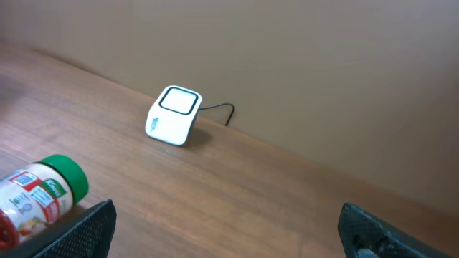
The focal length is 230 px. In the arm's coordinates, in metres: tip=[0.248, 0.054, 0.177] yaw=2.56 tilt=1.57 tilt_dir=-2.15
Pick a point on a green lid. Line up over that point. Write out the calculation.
Green lid: at (58, 161)
Spot straight below the gripper: below the picture
Offset right in the picture ≈ -0.164 m
Offset up in the picture ≈ 0.151 m
Picture right, in the arm's axes = (cos(yaw), sin(yaw)) = (cos(2.56), sin(2.56)) = (-0.836, 0.549)
Picture up, in the arm's axes = (-sin(yaw), cos(yaw)) = (-0.549, -0.836)
Move = offset right · picture right + offset up · picture up = -0.164 · (-0.836, 0.549) + 0.151 · (-0.549, -0.836) = (0.054, -0.216) m
Target = tip + move = (0.248, 0.054) + (0.054, -0.216) = (0.302, -0.162) m
Distance to move = √(0.054² + (-0.216)²) = 0.223 m
Lined up already (within 0.02 m)? 0.223 ≥ 0.02, so no
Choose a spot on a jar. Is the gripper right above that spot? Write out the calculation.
Jar: at (46, 186)
Spot straight below the gripper: below the picture
Offset right in the picture ≈ -0.153 m
Offset up in the picture ≈ 0.117 m
Picture right, in the arm's axes = (cos(yaw), sin(yaw)) = (cos(2.56), sin(2.56)) = (-0.836, 0.549)
Picture up, in the arm's axes = (-sin(yaw), cos(yaw)) = (-0.549, -0.836)
Move = offset right · picture right + offset up · picture up = -0.153 · (-0.836, 0.549) + 0.117 · (-0.549, -0.836) = (0.064, -0.182) m
Target = tip + move = (0.248, 0.054) + (0.064, -0.182) = (0.312, -0.128) m
Distance to move = √(0.064² + (-0.182)²) = 0.193 m
Lined up (within 0.02 m)? 0.193 ≥ 0.02, so no
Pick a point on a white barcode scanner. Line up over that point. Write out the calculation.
White barcode scanner: at (173, 114)
Spot straight below the gripper: below the picture
Offset right in the picture ≈ -0.079 m
Offset up in the picture ≈ 0.374 m
Picture right, in the arm's axes = (cos(yaw), sin(yaw)) = (cos(2.56), sin(2.56)) = (-0.836, 0.549)
Picture up, in the arm's axes = (-sin(yaw), cos(yaw)) = (-0.549, -0.836)
Move = offset right · picture right + offset up · picture up = -0.079 · (-0.836, 0.549) + 0.374 · (-0.549, -0.836) = (-0.139, -0.356) m
Target = tip + move = (0.248, 0.054) + (-0.139, -0.356) = (0.109, -0.302) m
Distance to move = √((-0.139)² + (-0.356)²) = 0.382 m
Lined up already (within 0.02 m)? 0.382 ≥ 0.02, so no
